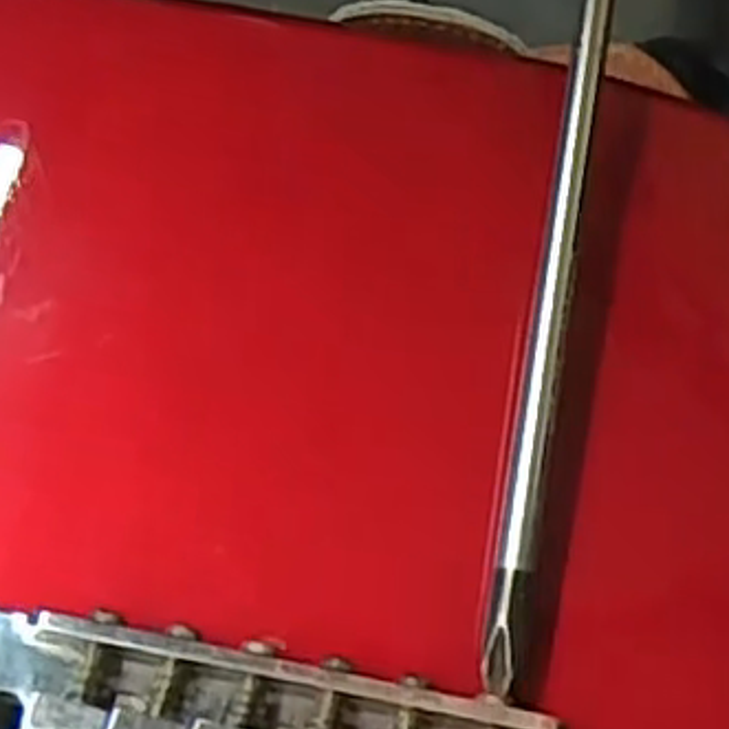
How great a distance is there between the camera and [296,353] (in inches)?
7.94

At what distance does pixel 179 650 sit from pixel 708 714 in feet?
0.239

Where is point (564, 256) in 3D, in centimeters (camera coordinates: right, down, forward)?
(3.0, -1.6, 19.1)

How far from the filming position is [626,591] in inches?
7.31

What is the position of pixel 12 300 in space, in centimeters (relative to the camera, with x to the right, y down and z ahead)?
(-5.5, -1.0, 20.1)

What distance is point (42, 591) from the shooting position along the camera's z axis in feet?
0.593

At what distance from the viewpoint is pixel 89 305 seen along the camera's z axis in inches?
7.96

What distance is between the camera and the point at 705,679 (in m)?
0.182

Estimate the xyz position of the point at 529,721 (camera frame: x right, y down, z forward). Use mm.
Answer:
(21, 45, 168)

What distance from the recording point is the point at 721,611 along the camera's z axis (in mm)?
186

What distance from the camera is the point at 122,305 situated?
7.97 inches

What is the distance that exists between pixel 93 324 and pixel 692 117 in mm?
112

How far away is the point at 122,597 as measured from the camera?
0.182 m

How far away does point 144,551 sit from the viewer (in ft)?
0.603
